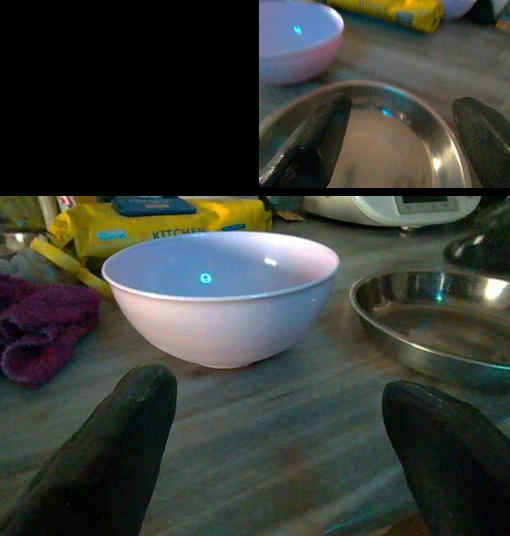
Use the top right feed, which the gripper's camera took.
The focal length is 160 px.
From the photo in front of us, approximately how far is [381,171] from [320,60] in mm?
124

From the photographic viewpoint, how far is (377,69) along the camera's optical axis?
0.719ft

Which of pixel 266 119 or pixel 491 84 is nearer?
pixel 266 119

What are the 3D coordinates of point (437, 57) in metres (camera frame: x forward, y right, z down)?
(0.258, 0.086, -0.055)

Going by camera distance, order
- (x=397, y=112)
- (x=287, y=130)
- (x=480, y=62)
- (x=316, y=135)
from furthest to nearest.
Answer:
(x=480, y=62) → (x=397, y=112) → (x=287, y=130) → (x=316, y=135)

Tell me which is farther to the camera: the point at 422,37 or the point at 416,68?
the point at 422,37

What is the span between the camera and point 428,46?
28.0 cm

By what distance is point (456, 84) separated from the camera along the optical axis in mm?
216

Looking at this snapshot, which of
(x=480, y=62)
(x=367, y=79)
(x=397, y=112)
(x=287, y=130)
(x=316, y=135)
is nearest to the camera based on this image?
(x=316, y=135)

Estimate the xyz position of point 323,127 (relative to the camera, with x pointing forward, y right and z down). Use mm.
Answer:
(64, -25, 15)

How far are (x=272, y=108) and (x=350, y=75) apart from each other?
0.091 metres

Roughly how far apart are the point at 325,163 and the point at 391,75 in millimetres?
159

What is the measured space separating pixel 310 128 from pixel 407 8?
27.5 centimetres

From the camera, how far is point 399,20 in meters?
0.287

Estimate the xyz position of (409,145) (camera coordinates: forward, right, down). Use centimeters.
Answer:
(14.4, 2.3, 4.9)

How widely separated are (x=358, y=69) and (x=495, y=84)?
0.196 meters

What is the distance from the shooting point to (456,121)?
93 millimetres

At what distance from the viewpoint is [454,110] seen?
9.5cm

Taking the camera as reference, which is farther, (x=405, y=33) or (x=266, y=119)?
(x=405, y=33)

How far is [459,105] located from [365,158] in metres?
0.087

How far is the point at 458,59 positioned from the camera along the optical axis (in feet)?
0.855

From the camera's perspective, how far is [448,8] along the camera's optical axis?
13.84 inches

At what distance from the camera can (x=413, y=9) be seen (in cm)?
27.2
